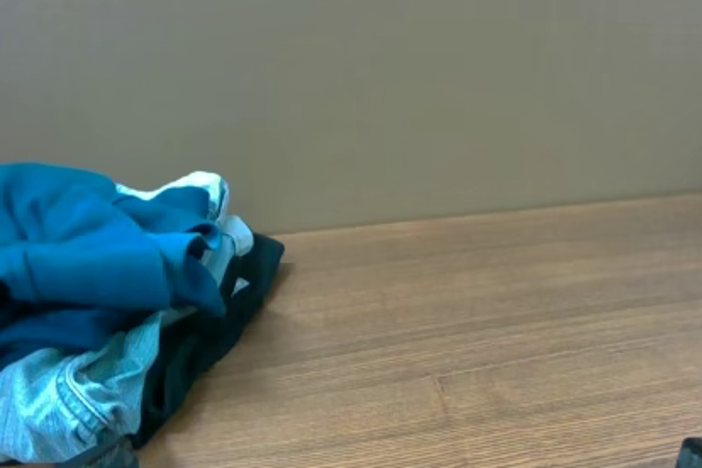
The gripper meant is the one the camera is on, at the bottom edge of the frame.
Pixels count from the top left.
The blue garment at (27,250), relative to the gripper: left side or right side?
left
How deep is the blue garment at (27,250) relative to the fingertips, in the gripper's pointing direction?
20.4 cm
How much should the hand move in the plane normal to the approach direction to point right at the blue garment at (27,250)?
21.1 cm left, 5.0 cm down
